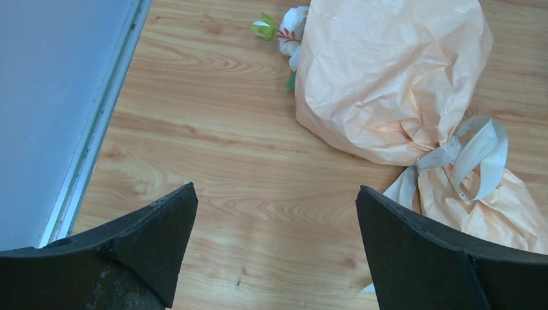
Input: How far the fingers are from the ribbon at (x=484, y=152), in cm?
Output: 27.5 cm
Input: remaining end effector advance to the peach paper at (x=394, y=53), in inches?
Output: 8.6 in
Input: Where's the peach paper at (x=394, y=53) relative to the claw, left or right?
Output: right
